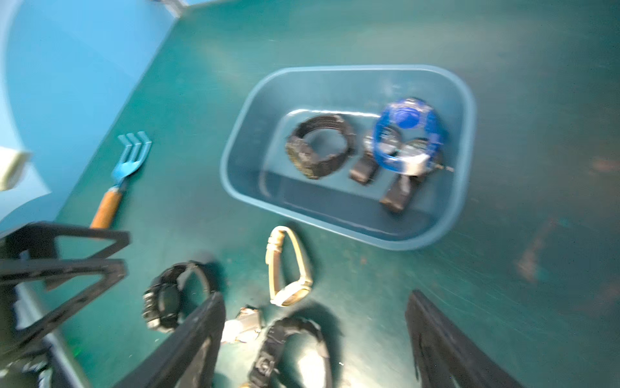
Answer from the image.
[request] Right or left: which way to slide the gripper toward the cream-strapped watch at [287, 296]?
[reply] left
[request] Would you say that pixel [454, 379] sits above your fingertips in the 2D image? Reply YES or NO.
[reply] NO.
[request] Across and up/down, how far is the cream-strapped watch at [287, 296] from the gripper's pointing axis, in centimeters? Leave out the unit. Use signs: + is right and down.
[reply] -2, 10
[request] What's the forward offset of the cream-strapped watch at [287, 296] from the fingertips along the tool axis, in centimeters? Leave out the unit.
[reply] 9
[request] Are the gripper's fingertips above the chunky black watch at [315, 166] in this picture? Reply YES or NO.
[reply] NO.
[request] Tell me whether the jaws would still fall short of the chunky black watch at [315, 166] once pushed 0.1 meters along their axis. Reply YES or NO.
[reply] YES.
